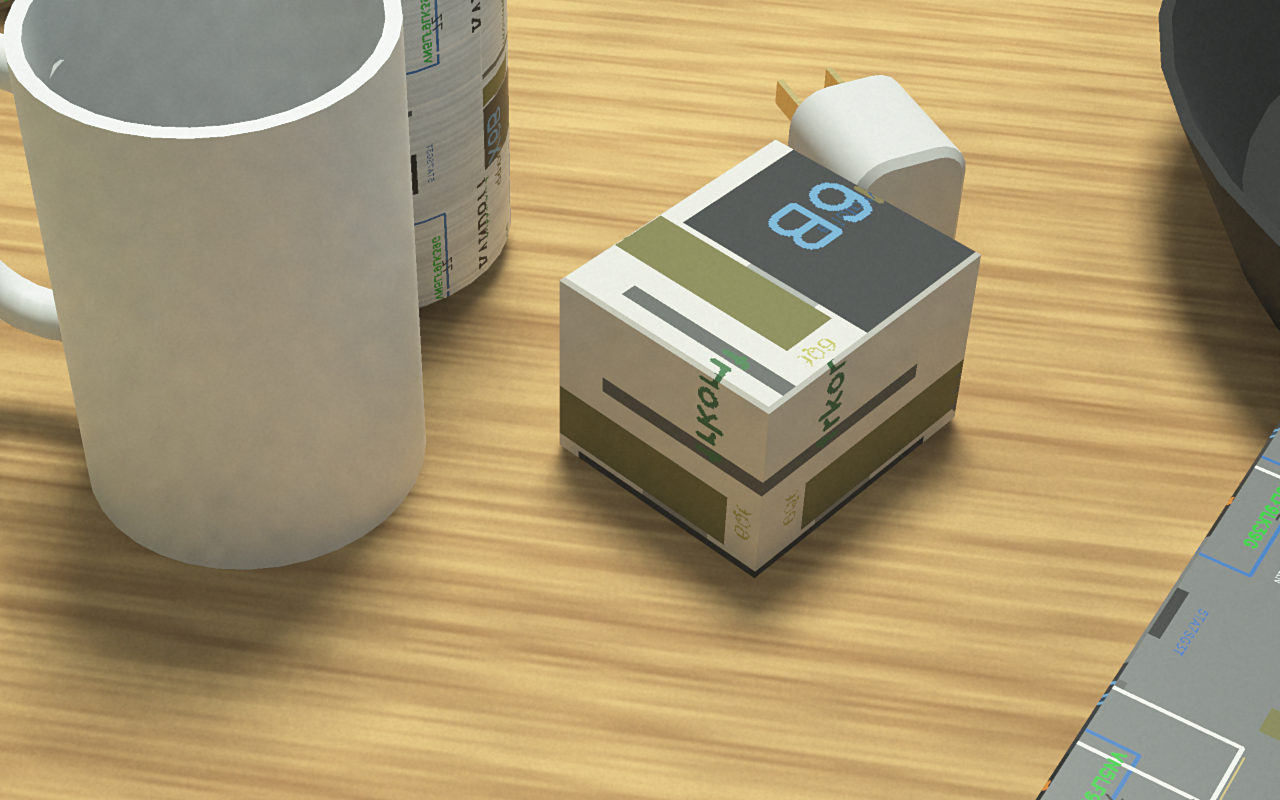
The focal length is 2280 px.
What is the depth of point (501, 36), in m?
0.474
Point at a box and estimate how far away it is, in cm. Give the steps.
Location: (763, 352)
Edges: (602, 473), (917, 219)
Size in pixels = sqrt((917 - 602)^2 + (473 - 219)^2) = 405 px
Physical size ≈ 8.1 cm
Depth = focal length * physical size / size in pixels = 2280 * 8.1 / 405 = 45.6 cm
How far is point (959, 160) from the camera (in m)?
0.492
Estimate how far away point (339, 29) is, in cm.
42.9
